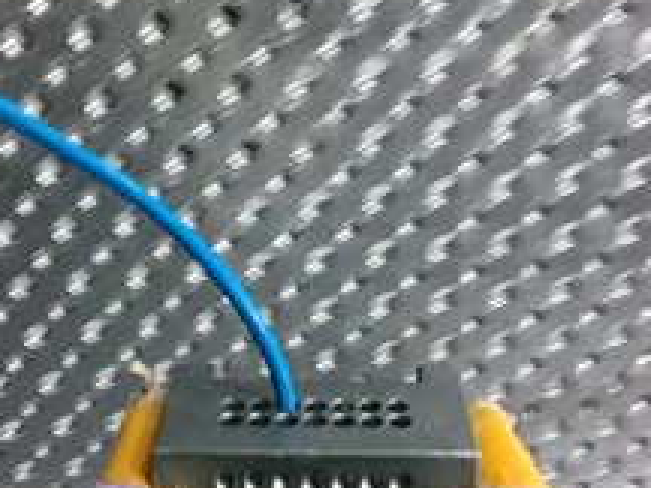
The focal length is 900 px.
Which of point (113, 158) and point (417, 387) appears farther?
point (113, 158)

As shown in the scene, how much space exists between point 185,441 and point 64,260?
0.196 meters

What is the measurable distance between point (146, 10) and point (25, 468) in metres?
0.186

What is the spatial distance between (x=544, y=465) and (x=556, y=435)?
0.015 meters

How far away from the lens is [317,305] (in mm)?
308

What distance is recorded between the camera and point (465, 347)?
0.316 m

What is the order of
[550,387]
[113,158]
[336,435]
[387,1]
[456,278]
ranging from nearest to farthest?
[336,435], [387,1], [113,158], [456,278], [550,387]

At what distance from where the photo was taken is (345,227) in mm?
293

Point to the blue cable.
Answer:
[116,185]

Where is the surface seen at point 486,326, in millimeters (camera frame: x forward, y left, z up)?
(312, -55, -29)

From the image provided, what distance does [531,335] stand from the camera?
12.37 inches

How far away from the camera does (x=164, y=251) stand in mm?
300

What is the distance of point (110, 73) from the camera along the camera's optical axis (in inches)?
10.54

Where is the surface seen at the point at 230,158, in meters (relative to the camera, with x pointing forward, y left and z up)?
(0.283, 0.030, 0.027)

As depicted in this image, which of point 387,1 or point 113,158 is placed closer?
point 387,1

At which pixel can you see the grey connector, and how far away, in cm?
(311, 453), 11.2 cm

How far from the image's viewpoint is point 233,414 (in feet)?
0.395

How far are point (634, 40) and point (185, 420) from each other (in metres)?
0.199

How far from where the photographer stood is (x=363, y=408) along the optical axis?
0.123 meters
